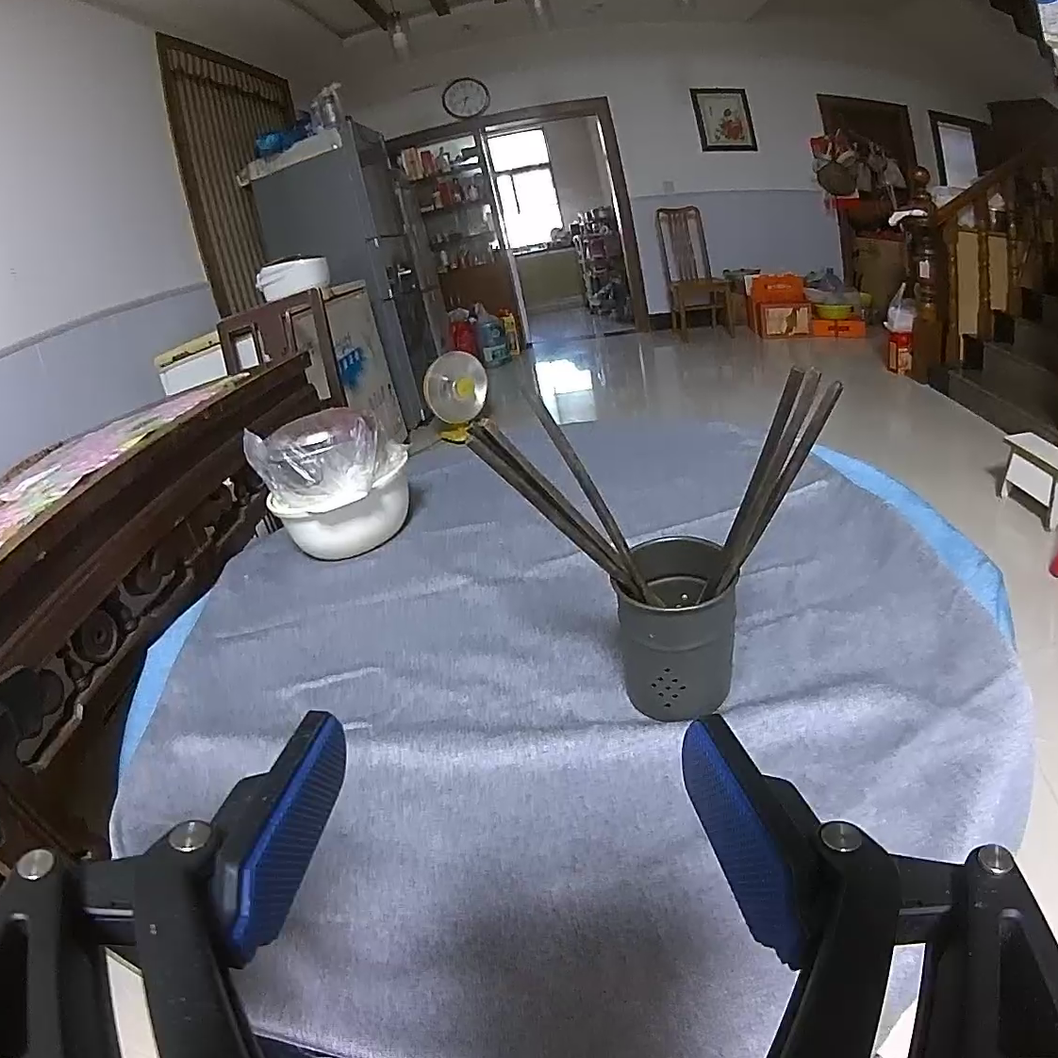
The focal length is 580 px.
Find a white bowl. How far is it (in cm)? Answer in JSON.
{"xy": [353, 530], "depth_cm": 65.3}
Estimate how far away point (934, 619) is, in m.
0.37
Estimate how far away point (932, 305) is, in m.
2.27
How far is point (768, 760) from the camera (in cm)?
32.5
